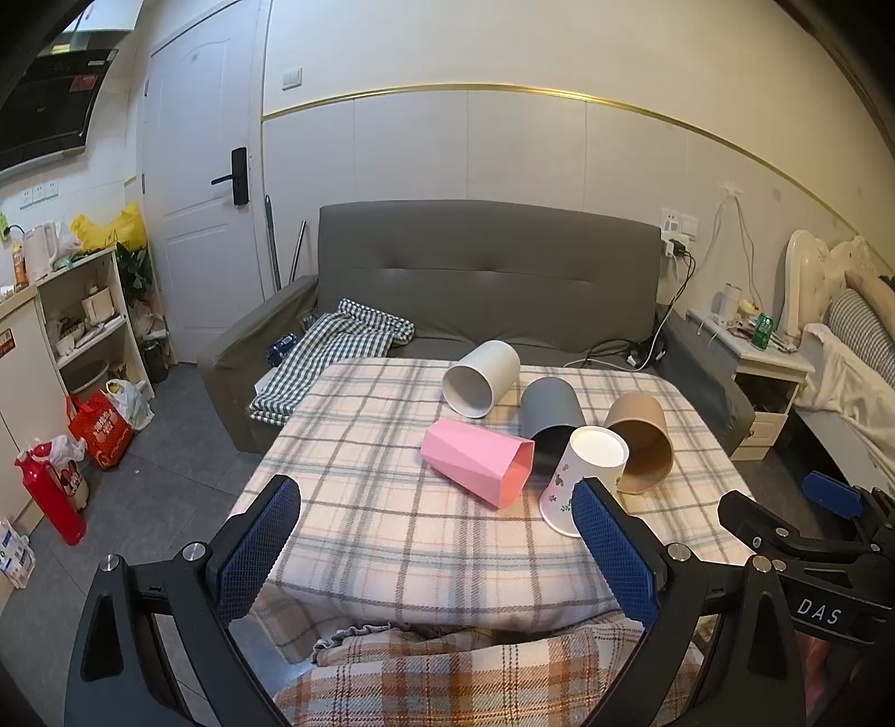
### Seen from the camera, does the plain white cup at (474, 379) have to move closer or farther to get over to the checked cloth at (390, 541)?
closer

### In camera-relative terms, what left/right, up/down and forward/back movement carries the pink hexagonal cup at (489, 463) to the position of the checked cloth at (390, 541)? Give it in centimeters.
8.4 left; 6.8 down; 1.0 back

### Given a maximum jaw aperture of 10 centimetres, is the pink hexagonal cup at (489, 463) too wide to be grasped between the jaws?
no

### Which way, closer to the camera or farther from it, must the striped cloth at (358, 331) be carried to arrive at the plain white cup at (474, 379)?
closer

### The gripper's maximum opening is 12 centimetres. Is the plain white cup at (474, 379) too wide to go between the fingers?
no

